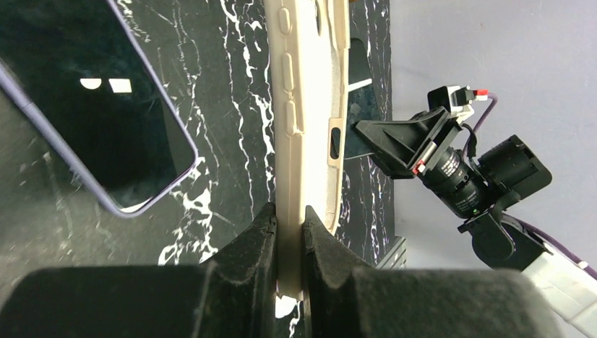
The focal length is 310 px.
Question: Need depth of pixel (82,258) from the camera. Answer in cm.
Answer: 19

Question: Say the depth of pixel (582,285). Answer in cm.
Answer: 34

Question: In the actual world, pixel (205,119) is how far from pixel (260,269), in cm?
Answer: 21

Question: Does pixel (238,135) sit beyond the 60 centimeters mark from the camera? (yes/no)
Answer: no

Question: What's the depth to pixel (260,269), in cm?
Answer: 7

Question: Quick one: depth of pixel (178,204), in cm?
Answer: 25

